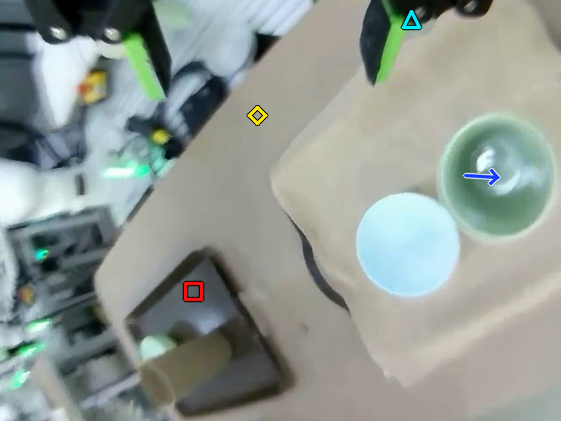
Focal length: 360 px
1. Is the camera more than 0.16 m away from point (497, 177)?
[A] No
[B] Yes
B
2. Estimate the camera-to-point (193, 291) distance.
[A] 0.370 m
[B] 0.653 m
B
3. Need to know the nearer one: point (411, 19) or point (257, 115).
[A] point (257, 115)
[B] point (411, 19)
B
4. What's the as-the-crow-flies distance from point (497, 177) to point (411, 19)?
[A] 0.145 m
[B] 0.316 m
B
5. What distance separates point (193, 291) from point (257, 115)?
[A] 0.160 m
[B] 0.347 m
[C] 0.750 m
B
